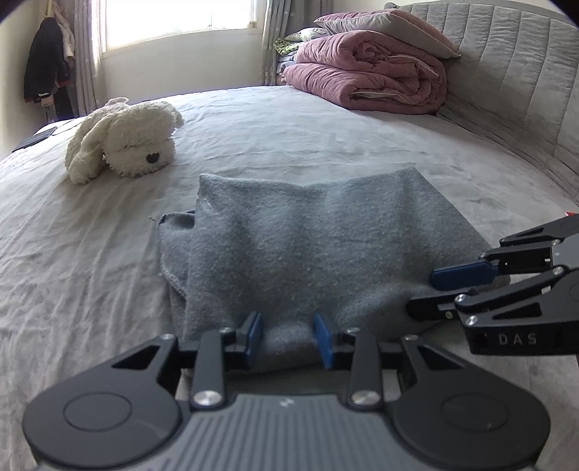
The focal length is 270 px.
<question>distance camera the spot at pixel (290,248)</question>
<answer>approximately 20.2 centimetres</answer>
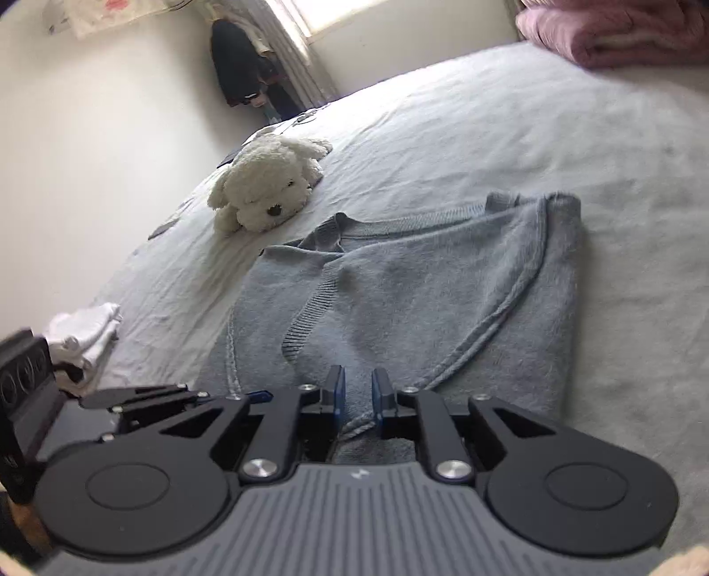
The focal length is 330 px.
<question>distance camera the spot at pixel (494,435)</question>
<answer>approximately 6.5 centimetres</answer>
